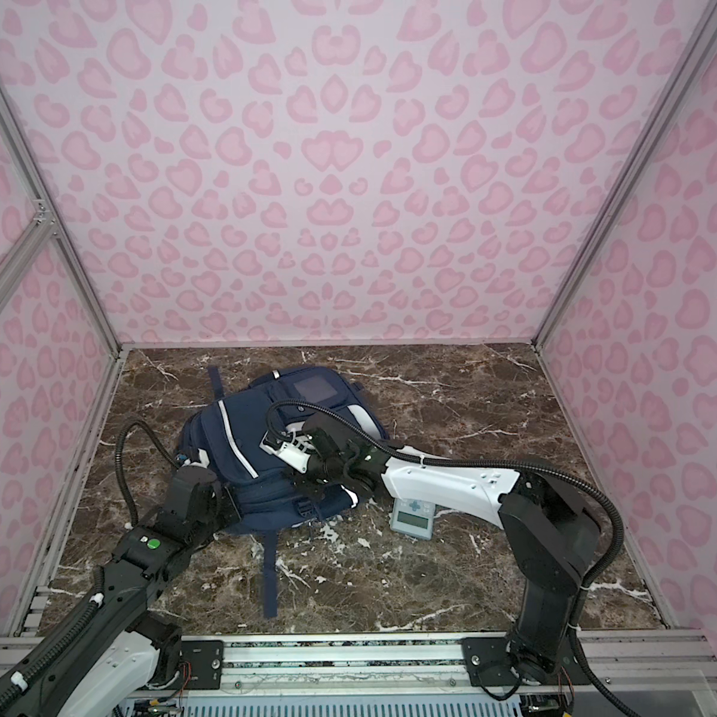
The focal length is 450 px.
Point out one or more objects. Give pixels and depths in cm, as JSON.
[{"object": "aluminium corner frame post", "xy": [21, 143], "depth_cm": 83.8}]
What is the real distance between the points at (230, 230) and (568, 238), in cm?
77.8
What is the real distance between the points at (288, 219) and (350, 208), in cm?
13.8
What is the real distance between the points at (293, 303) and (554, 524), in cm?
81.8
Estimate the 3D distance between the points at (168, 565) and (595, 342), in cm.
104.6
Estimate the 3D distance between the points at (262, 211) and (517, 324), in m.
0.754
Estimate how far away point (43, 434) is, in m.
0.964
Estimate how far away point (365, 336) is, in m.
1.253
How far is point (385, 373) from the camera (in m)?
1.164
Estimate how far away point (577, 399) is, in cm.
113.1
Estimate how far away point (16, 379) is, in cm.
88.0
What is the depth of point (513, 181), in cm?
93.2
